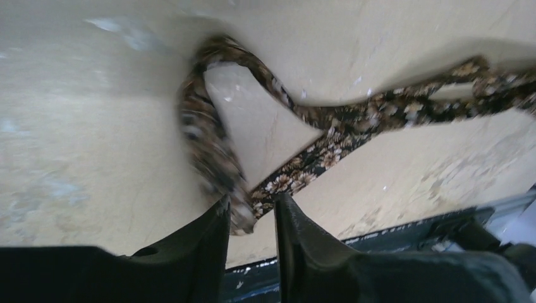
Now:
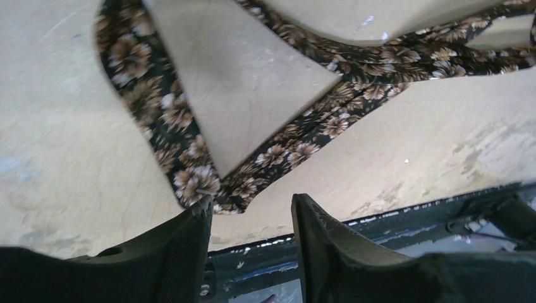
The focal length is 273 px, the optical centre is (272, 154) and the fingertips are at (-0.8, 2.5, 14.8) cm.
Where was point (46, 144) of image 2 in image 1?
[101, 171]
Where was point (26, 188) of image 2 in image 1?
[74, 210]
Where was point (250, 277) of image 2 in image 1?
[247, 297]
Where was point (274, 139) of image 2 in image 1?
[282, 169]
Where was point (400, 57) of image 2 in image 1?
[381, 111]
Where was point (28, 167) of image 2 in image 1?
[80, 192]
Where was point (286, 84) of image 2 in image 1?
[295, 126]
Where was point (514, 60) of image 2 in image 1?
[462, 112]
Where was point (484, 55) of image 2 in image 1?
[441, 108]
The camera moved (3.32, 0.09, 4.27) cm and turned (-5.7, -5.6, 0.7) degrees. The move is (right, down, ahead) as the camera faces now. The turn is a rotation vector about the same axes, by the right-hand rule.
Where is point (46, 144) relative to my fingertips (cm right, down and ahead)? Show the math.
Match in image 1: (101, 171)
Lens distortion: small
Corrected for the turn = (101, 171) rotated by (5.7, 5.6, -0.7) degrees = (136, 145)
Disparity in x = 136 − 46 = 90 px
Pixels from centre = 136 − 272 = -136 px
Depth = (focal length × move right − pixels from centre × move ahead) / disparity = (273 × 3.32 − (-136) × 4.27) / 90 = (906.36 − (-580.72)) / 90 = 1487.08 / 90 = 16.5 cm
Right of the camera ≈ -13.9 cm
Down from the camera ≈ -0.6 cm
From the fingertips = (right, down, depth) − fingertips = (-13.9, -0.6, 16.5) − (-0.8, 2.5, 14.8) = (-13.1, -3.1, 1.7) cm
Between the fingers? no
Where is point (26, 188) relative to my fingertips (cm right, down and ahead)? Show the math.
Match in image 1: (74, 210)
Lens distortion: small
Corrected for the turn = (74, 210) rotated by (5.7, 5.6, -0.7) degrees = (115, 182)
Disparity in x = 115 − 26 = 89 px
Pixels from centre = 115 − 272 = -157 px
Depth = (focal length × move right − pixels from centre × move ahead) / disparity = (273 × 3.32 − (-157) × 4.27) / 89 = (906.36 − (-670.39)) / 89 = 1576.75 / 89 = 17.7 cm
Right of the camera ≈ -16.2 cm
Down from the camera ≈ 2.3 cm
From the fingertips = (right, down, depth) − fingertips = (-16.2, 2.3, 17.7) − (-0.8, 2.5, 14.8) = (-15.4, -0.2, 2.9) cm
Between the fingers? no
